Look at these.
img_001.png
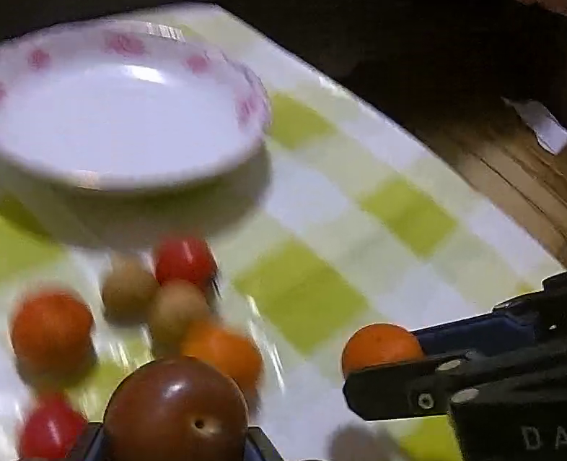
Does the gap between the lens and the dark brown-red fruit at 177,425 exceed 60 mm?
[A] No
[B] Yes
B
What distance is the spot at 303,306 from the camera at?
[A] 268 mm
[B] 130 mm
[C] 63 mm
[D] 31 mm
A
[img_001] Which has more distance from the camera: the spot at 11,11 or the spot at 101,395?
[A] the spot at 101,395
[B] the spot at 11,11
B
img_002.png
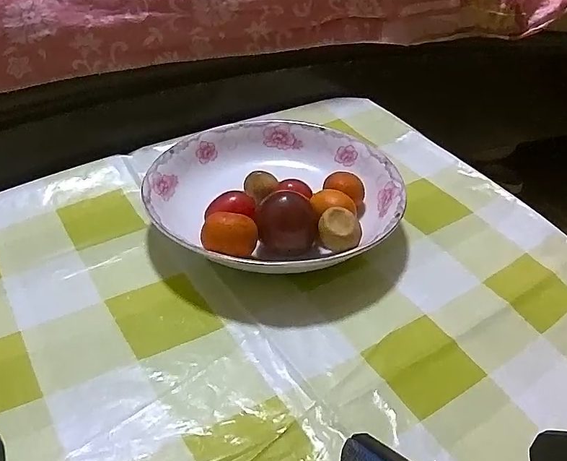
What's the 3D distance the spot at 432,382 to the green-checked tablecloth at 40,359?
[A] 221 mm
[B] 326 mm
A
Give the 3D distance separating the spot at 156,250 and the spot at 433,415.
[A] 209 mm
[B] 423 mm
A
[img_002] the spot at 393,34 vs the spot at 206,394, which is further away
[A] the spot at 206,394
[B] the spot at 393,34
B
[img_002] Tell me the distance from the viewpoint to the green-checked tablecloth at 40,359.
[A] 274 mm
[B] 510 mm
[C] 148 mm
A
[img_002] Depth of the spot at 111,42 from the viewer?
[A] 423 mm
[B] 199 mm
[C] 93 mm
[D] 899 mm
A
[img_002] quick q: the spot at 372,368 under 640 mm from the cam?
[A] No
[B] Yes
B
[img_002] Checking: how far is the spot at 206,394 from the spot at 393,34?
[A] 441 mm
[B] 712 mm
A
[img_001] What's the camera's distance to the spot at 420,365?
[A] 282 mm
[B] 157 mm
B
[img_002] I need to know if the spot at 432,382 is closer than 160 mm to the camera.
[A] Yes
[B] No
B
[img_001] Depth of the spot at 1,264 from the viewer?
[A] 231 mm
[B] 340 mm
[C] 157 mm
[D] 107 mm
A
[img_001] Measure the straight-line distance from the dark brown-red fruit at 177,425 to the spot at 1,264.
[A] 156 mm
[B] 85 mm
A
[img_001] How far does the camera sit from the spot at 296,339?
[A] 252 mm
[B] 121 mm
A
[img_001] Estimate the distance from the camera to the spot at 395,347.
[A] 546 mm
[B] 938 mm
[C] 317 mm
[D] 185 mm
D
